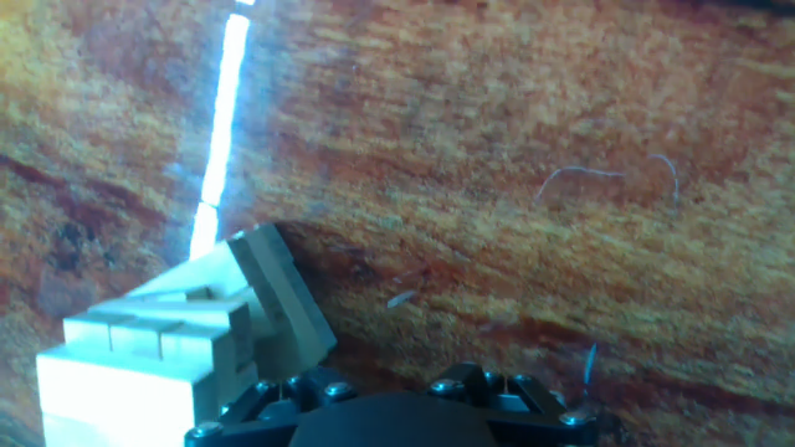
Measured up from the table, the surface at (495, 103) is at 0.000 metres.
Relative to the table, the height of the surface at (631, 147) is 0.000 metres.
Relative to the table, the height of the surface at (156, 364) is 0.096 metres.
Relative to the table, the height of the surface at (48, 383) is 0.105 metres.
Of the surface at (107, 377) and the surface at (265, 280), the surface at (107, 377) is higher.
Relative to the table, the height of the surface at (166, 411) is 0.104 metres.
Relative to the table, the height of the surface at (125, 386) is 0.104 metres.
